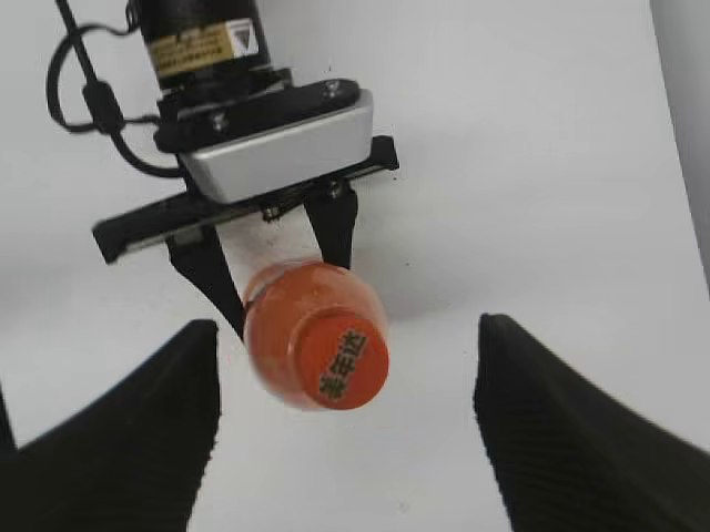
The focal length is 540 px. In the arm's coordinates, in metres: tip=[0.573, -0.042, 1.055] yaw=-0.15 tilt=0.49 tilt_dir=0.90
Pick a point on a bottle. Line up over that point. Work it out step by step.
Bottle: pixel (316, 321)
Going straight down, the gripper lands at: (300, 320)
Offset right in the picture ≈ 0.004 m
Offset up in the picture ≈ 0.000 m
Picture right, in the arm's axes = (cos(yaw), sin(yaw)) = (cos(-0.15), sin(-0.15)) = (0.989, -0.149)
Picture up, in the arm's axes = (-sin(yaw), cos(yaw)) = (0.149, 0.989)
Move = offset right × picture right + offset up × picture up = 0.004 × (0.989, -0.149) + 0.000 × (0.149, 0.989) = (0.004, -0.001) m
New position = tip + move = (0.573, -0.042) + (0.004, -0.001) = (0.577, -0.043) m
Distance to move = √(0.004² + (-0.001)²) = 0.004 m
Lined up before moving (within 0.02 m)? 0.004 < 0.02, so yes
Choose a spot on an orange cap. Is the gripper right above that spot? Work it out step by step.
Orange cap: pixel (341, 355)
Going straight down, the gripper lands at: (300, 320)
Offset right in the picture ≈ 0.009 m
Offset up in the picture ≈ -0.009 m
Picture right, in the arm's axes = (cos(yaw), sin(yaw)) = (cos(-0.15), sin(-0.15)) = (0.989, -0.149)
Picture up, in the arm's axes = (-sin(yaw), cos(yaw)) = (0.149, 0.989)
Move = offset right × picture right + offset up × picture up = 0.009 × (0.989, -0.149) + (-0.009) × (0.149, 0.989) = (0.008, -0.010) m
New position = tip + move = (0.573, -0.042) + (0.008, -0.010) = (0.581, -0.052) m
Distance to move = √(0.008² + (-0.010)²) = 0.013 m
Lined up (within 0.02 m)? 0.013 < 0.02, so yes
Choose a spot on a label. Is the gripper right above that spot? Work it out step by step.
Label: pixel (191, 50)
Going straight down, the gripper lands at: (300, 320)
Offset right in the picture ≈ -0.034 m
Offset up in the picture ≈ 0.112 m
Picture right, in the arm's axes = (cos(yaw), sin(yaw)) = (cos(-0.15), sin(-0.15)) = (0.989, -0.149)
Picture up, in the arm's axes = (-sin(yaw), cos(yaw)) = (0.149, 0.989)
Move = offset right × picture right + offset up × picture up = -0.034 × (0.989, -0.149) + 0.112 × (0.149, 0.989) = (-0.017, 0.116) m
New position = tip + move = (0.573, -0.042) + (-0.017, 0.116) = (0.556, 0.074) m
Distance to move = √((-0.017)² + 0.116²) = 0.117 m
Lined up (within 0.02 m)? 0.117 ≥ 0.02, so no
